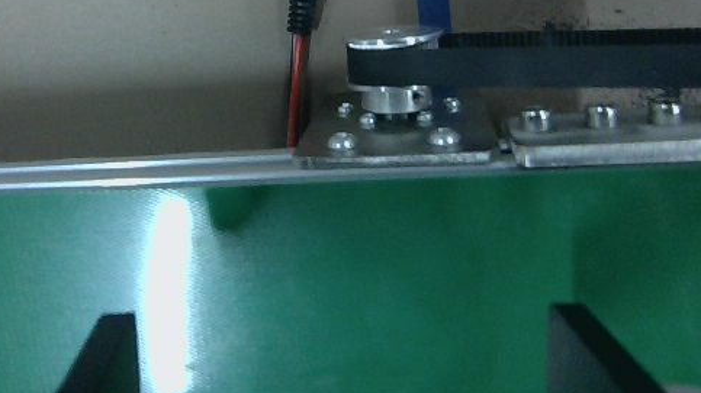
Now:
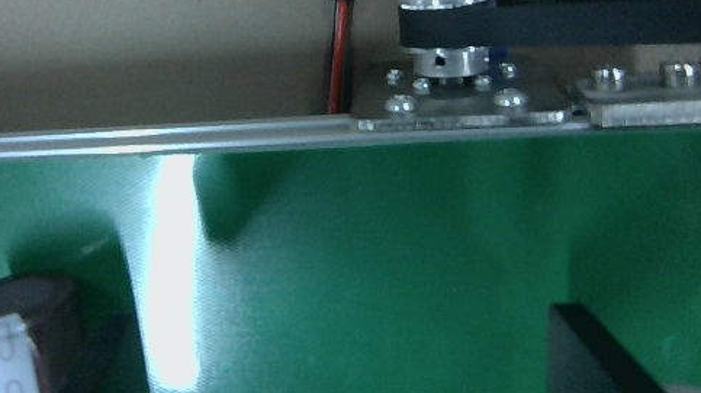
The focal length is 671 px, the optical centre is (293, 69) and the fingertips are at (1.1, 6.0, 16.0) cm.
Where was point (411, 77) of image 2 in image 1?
[358, 112]
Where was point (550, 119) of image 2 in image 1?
[478, 159]
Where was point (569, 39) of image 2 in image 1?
[507, 78]
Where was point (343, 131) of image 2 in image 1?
[288, 167]
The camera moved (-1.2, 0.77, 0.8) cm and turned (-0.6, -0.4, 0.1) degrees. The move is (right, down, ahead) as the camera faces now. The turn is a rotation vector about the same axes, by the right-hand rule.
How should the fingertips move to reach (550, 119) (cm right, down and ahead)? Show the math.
Match in image 1: (478, 159)
Lens distortion: small
Without the rotation = (478, 159) rotated by (0.6, 0.4, -0.1) degrees = (483, 152)
Shift in x = 483 - 550 = -67 px
Pixels from centre = 483 - 293 = 190 px
Depth = (focal length * move right - pixels from centre * move ahead) / shift = (671 * (-1.2) - 190 * 0.8) / (-67) = (-805.2 - 152) / (-67) = -957.2 / (-67) = 14.3 cm
Right of the camera = (x - centre x) * depth / focal length = (550 - 293) * 14.3 / 671 = 5.5 cm
Down from the camera = (y - centre y) * depth / focal length = (119 - 69) * 14.3 / 671 = 1.1 cm
Offset = (right, down, depth) - fingertips = (5.5, 1.1, 14.3) - (1.1, 6.0, 16.0) = (4.4, -4.9, -1.7) cm
Between the fingers? no
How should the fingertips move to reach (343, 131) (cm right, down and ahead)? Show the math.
Match in image 1: (288, 167)
Lens distortion: small
Without the rotation = (288, 167) rotated by (0.6, 0.4, -0.1) degrees = (293, 160)
Shift in x = 293 - 343 = -50 px
Pixels from centre = 293 - 293 = 0 px
Depth = (focal length * move right - pixels from centre * move ahead) / shift = (671 * (-1.2) - 0 * 0.8) / (-50) = (-805.2 - 0) / (-50) = -805.2 / (-50) = 16.1 cm
Right of the camera = (x - centre x) * depth / focal length = (343 - 293) * 16.1 / 671 = 1.2 cm
Down from the camera = (y - centre y) * depth / focal length = (131 - 69) * 16.1 / 671 = 1.5 cm
Offset = (right, down, depth) - fingertips = (1.2, 1.5, 16.1) - (1.1, 6.0, 16.0) = (0.1, -4.5, 0.1) cm
Between the fingers? no
